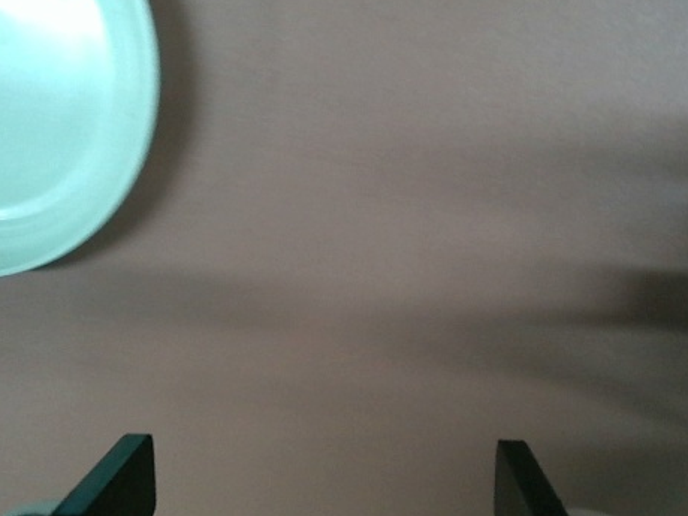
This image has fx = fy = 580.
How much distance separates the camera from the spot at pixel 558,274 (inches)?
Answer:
Approx. 12in.
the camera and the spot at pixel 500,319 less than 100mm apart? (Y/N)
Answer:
N.
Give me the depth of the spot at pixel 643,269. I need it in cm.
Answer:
Approx. 29cm.
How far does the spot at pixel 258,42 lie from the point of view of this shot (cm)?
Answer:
Approx. 26cm.
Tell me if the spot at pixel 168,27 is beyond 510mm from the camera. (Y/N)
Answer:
N.
